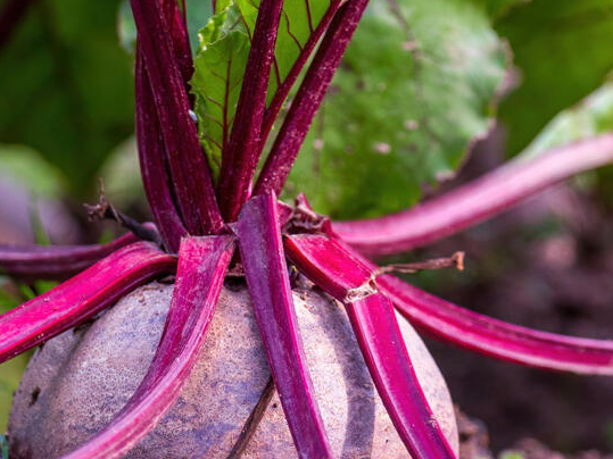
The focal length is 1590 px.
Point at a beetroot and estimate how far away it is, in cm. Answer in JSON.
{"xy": [218, 417], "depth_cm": 31.2}
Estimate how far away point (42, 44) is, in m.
0.53
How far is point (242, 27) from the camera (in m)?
0.32
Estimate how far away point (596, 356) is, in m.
0.35
